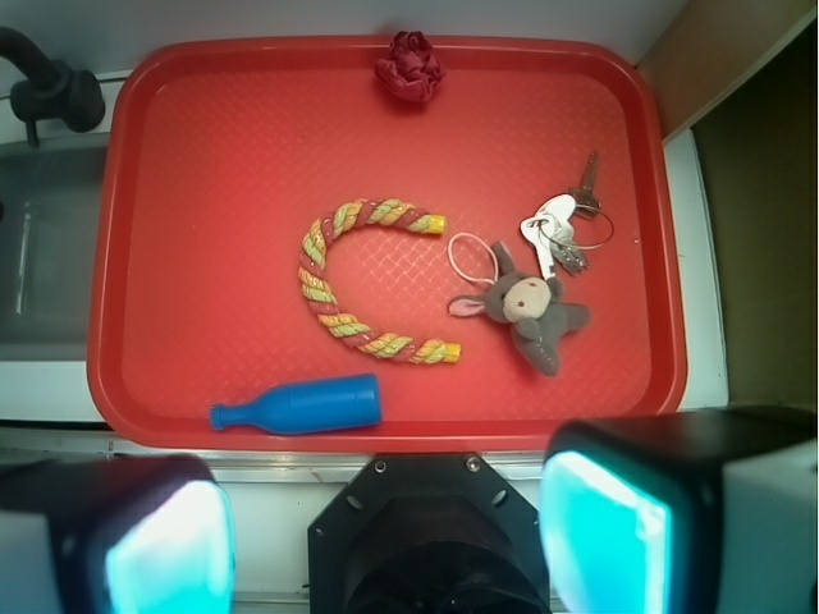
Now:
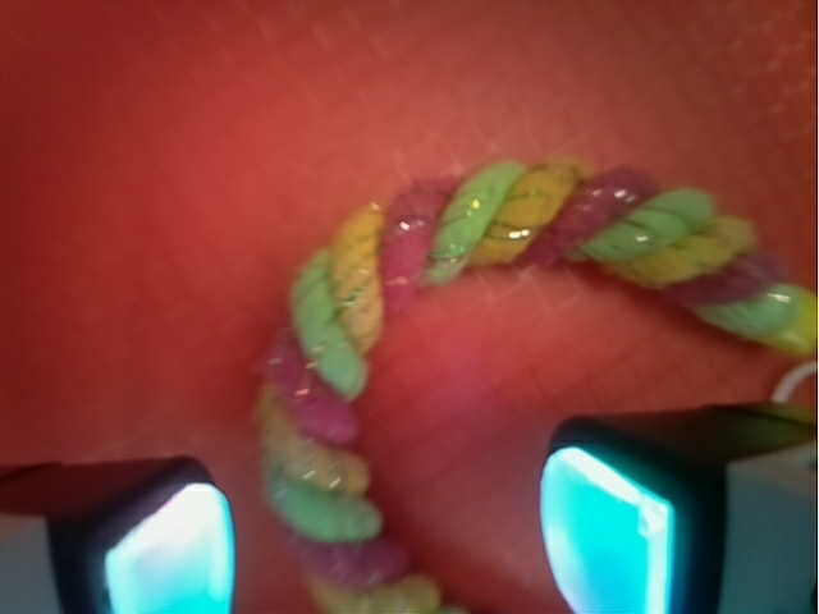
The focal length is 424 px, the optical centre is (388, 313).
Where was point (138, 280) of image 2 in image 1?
[258, 253]
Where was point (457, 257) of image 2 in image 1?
[339, 226]
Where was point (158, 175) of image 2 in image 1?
[260, 225]
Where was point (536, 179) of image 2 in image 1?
[353, 205]
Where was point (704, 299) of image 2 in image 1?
[404, 224]
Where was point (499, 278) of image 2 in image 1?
[356, 233]
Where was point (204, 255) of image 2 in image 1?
[276, 243]
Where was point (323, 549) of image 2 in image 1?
[320, 304]
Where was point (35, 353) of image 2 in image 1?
[228, 280]
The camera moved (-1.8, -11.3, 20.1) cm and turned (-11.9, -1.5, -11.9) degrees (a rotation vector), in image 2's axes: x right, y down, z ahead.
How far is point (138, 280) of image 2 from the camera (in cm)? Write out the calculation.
Same point in image 1: (258, 253)
Lens distortion: small
Without the rotation = (258, 253) rotated by (11.9, 1.5, 11.9) degrees = (288, 134)
Disparity in x = 288 - 138 = 150 px
Pixels from centre = 288 - 388 = -100 px
Depth = (focal length * move right - pixels from centre * move ahead) / disparity = (424 * (-1.8) - (-100) * 20.1) / 150 = (-763.2 - (-2010)) / 150 = 1246.8 / 150 = 8.3 cm
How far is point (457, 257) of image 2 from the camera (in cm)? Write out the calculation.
Same point in image 1: (339, 226)
Lens distortion: small
Without the rotation = (339, 226) rotated by (11.9, 1.5, 11.9) degrees = (377, 122)
Disparity in y = 122 - 257 = -135 px
Pixels from centre = 122 - 313 = -191 px
Depth = (focal length * move down - pixels from centre * move ahead) / disparity = (424 * (-11.3) - (-191) * 20.1) / (-135) = (-4791.2 - (-3839.1)) / (-135) = -952.1 / (-135) = 7.1 cm
